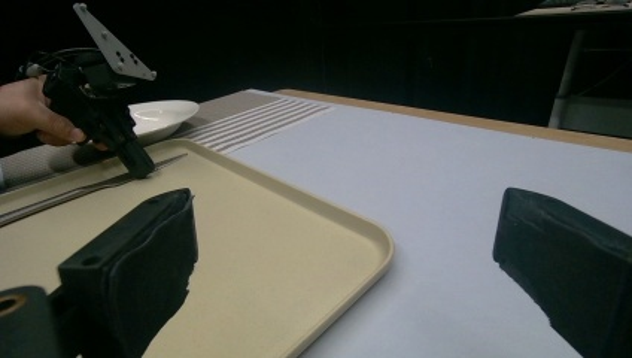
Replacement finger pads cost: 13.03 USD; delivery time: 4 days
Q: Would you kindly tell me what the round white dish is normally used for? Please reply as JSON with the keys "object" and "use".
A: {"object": "plate", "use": "serving or holding food"}
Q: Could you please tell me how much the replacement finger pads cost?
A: 13.03 USD
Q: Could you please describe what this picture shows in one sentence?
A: A beige tray with a long metal utensil on it sits on a table beside a striped cloth and a white plate, while a hand holds a black device over the tray and two dark gripper fingers frame the foreground.
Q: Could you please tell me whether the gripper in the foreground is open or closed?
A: It is open.
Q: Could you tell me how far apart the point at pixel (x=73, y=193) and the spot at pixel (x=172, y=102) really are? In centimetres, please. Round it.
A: 28
